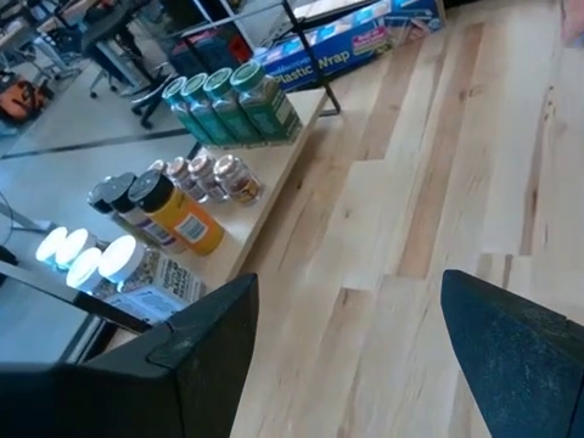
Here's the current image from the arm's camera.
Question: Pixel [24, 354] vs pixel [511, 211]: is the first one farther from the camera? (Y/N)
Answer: Y.

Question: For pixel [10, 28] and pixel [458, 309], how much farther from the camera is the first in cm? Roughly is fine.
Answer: It's 384 centimeters deeper.

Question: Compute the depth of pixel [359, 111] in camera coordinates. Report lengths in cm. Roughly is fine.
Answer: It's roughly 58 centimeters from the lens.

